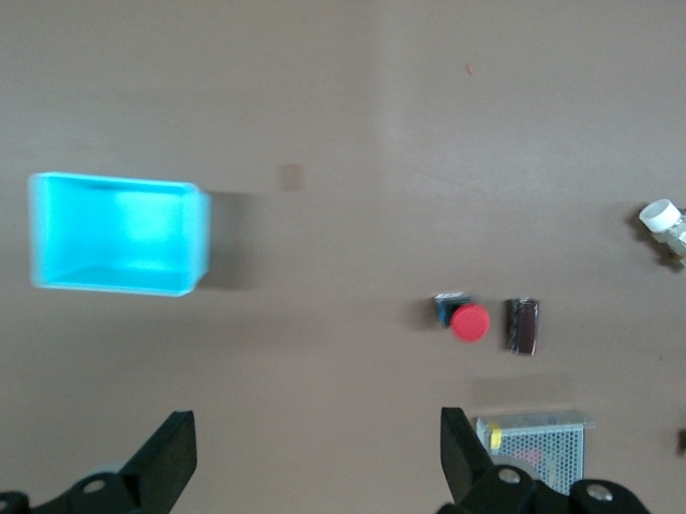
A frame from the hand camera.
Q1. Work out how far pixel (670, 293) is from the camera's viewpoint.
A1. About 50.0 centimetres

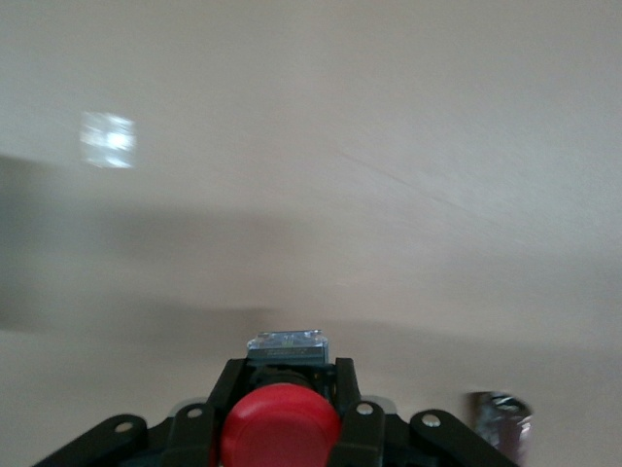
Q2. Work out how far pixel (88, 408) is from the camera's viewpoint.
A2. About 24.6 centimetres

